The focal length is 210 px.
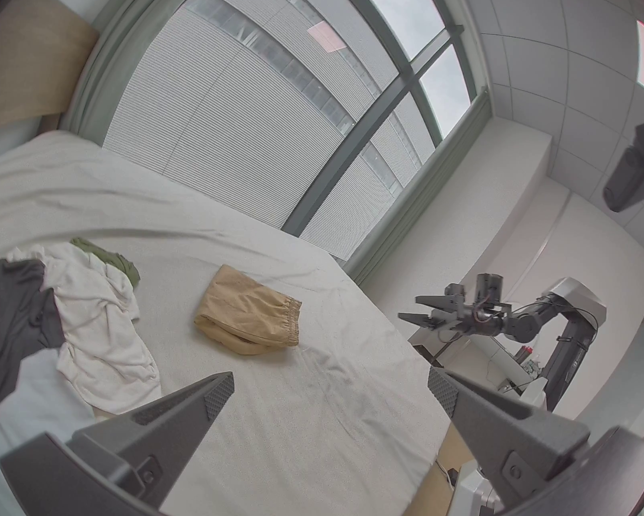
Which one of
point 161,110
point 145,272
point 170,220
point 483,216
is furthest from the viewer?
point 483,216

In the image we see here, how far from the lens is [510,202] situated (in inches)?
61.64

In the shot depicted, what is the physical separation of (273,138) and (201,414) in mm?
1426

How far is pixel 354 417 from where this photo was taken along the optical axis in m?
0.404

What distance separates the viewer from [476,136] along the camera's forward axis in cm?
183.2

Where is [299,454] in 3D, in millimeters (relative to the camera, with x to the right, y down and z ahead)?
(-40, 332, 262)

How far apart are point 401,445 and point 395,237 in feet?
6.243

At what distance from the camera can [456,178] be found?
1.941 meters

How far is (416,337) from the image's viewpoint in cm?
197.0

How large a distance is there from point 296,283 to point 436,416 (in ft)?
2.481

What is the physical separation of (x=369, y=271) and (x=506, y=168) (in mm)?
1880

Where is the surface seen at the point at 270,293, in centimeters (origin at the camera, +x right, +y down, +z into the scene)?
(-14.4, 9.9, 56.4)

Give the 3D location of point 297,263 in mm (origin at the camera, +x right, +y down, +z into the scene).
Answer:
(-125, 27, 1063)

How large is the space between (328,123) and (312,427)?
1.619 meters

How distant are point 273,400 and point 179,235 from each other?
1.756 feet

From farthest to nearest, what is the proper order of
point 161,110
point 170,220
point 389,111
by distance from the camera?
point 389,111, point 161,110, point 170,220

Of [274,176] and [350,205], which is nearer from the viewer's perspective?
[274,176]

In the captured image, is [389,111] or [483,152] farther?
[483,152]

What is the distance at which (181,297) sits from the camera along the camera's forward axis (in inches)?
15.63

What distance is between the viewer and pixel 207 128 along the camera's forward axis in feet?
3.149

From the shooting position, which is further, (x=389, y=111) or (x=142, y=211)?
(x=389, y=111)

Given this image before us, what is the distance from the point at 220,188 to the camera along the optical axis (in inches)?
46.59

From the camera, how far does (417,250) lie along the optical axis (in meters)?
2.031
